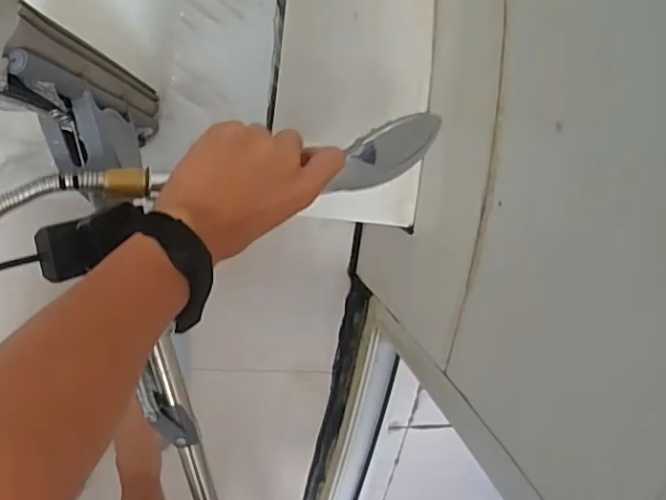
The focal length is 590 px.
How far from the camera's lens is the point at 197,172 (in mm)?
332

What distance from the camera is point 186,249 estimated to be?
0.984 feet

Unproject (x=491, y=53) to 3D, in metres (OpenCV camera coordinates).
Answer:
(0.160, -0.183, 0.525)

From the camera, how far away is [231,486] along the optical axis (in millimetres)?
925

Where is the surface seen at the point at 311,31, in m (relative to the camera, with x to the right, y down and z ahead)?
(-0.011, -0.226, 0.585)

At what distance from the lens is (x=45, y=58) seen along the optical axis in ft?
1.107

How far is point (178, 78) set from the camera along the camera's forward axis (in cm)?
56.0

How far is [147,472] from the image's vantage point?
0.687 m

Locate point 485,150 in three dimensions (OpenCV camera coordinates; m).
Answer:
(0.149, -0.094, 0.544)

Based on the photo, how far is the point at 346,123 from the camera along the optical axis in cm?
62.0

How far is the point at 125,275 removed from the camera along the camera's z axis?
25.4 centimetres

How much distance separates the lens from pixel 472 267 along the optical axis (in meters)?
0.559
